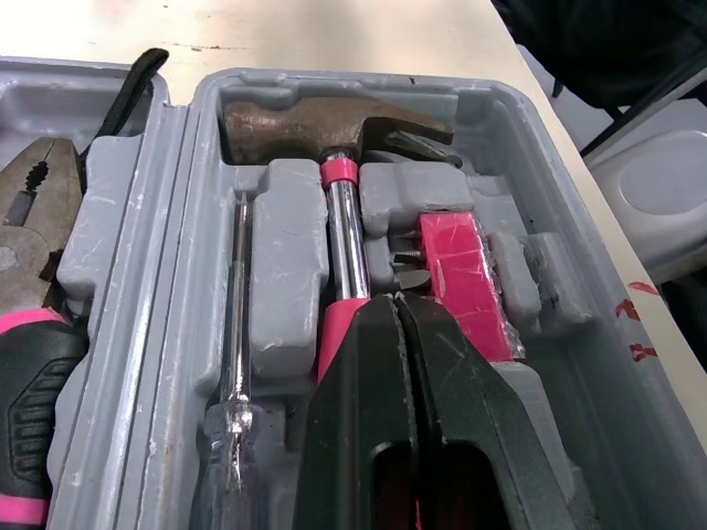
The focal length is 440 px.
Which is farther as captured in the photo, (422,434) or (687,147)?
(687,147)

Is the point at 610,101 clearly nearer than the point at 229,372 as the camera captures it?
No

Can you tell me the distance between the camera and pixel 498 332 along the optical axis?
0.108 meters

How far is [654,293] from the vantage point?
0.459ft

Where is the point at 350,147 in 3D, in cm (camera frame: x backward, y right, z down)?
(-13.6, -0.2, -3.8)

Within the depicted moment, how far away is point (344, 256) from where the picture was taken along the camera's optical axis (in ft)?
0.383

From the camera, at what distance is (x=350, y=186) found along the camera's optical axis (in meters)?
0.129

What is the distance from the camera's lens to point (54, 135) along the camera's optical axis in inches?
5.56

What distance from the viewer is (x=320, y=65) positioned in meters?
0.198

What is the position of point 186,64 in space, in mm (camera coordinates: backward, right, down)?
(-188, -75, -89)

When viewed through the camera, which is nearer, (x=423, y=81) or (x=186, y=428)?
(x=186, y=428)

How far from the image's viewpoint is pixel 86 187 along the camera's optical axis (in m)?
0.120

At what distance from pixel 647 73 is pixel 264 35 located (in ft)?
2.762

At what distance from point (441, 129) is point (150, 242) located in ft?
0.313

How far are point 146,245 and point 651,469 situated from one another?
127 millimetres

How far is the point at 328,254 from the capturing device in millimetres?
119

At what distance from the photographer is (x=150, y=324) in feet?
0.315

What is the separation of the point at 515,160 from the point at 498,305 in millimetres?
61

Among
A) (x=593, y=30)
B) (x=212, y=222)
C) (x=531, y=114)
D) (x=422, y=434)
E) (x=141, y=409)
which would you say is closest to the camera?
(x=422, y=434)

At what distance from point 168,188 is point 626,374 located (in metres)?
0.126

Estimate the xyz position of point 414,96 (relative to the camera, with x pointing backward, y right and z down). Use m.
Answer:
(-0.154, 0.020, -0.061)

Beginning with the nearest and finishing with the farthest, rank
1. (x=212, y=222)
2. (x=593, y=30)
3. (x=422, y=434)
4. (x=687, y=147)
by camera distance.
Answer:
(x=422, y=434) → (x=212, y=222) → (x=687, y=147) → (x=593, y=30)

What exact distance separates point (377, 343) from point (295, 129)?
8.8cm
